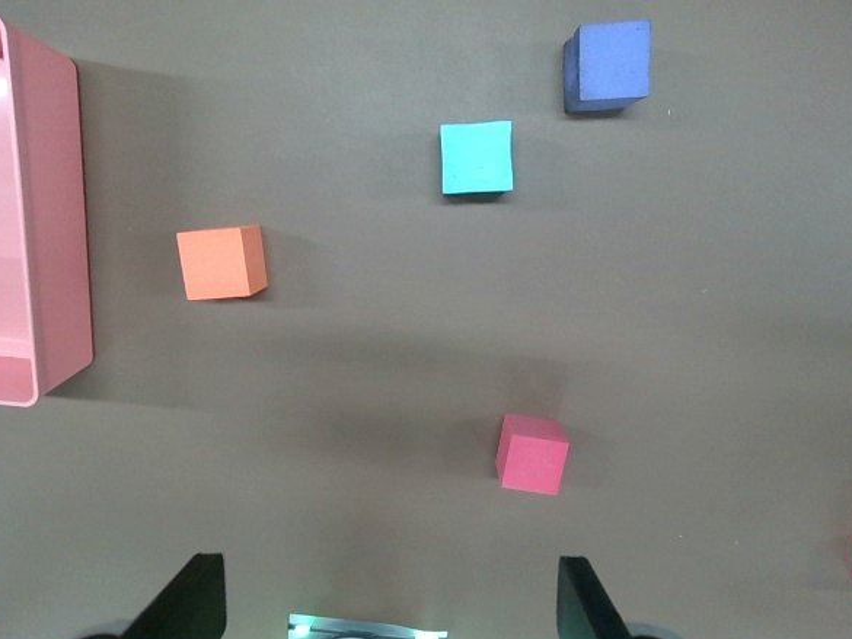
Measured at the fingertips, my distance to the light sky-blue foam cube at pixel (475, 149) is 40.6 centimeters.
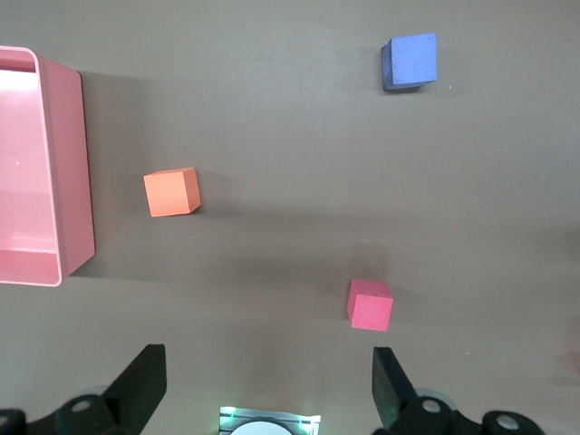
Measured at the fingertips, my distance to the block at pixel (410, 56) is 43.8 centimeters.
